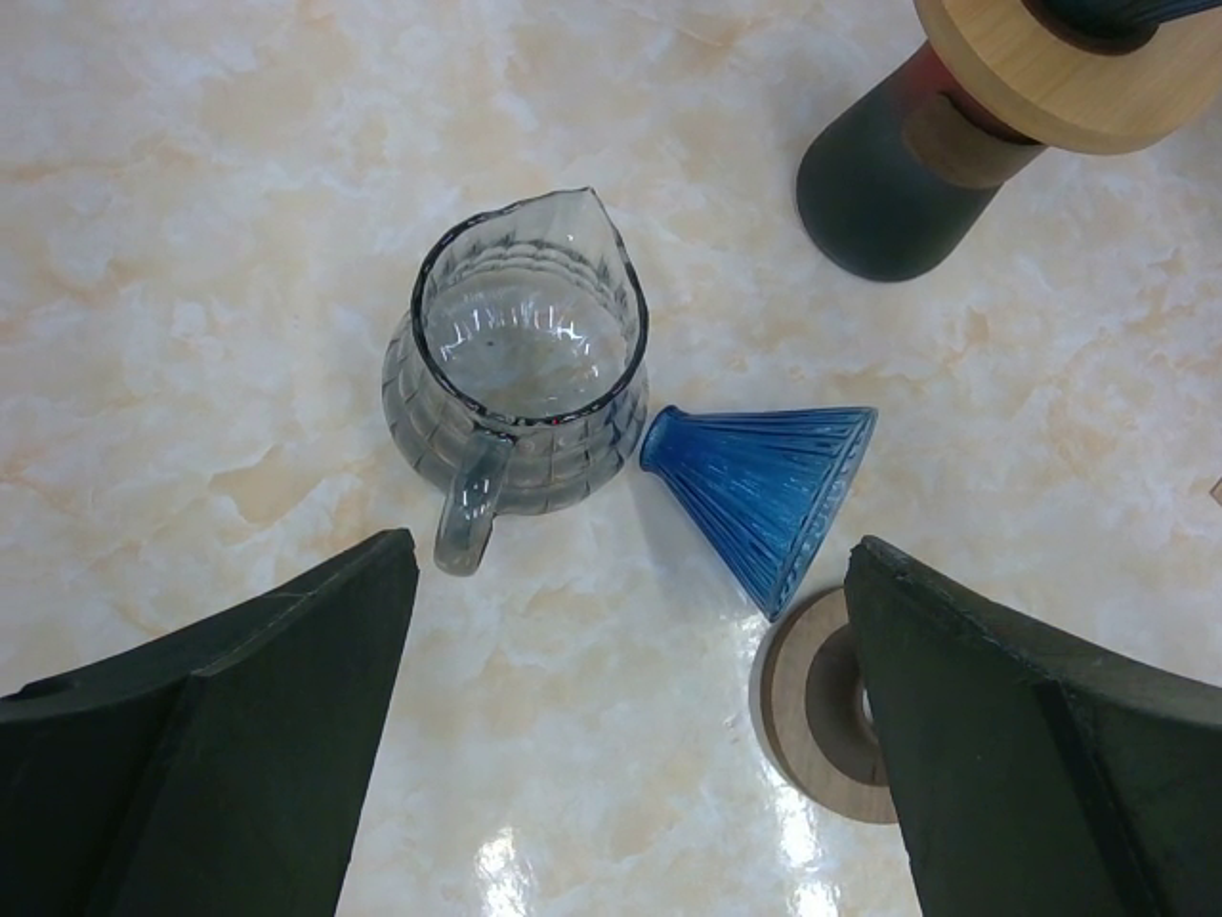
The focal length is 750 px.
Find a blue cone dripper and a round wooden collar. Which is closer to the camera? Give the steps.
Blue cone dripper: pixel (760, 482), depth ~ 28.2 cm
Round wooden collar: pixel (812, 715), depth ~ 31.1 cm
Compare the depths: 28.2 < 31.1
Answer: blue cone dripper
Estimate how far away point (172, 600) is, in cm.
28.8
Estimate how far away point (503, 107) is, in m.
0.362
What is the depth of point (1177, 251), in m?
0.425
